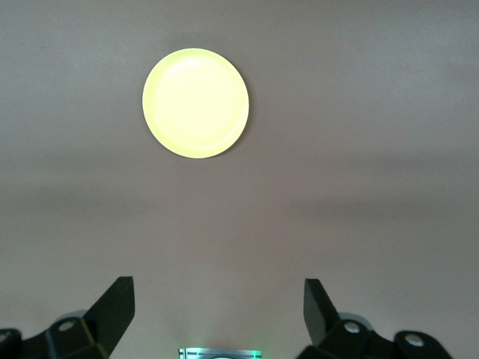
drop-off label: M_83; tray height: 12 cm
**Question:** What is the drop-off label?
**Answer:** M_83

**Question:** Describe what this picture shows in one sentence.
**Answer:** A round, pale yellow plate-like object lies on a plain grey surface, with two black gripper fingers at the bottom corners and part of a greenish, shiny object at the bottom edge between them.

**Question:** Could a parallel gripper set to 81 mm close around the yellow plate at (x=196, y=102)?
**Answer:** No.

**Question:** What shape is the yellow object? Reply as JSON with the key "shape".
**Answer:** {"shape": "round"}

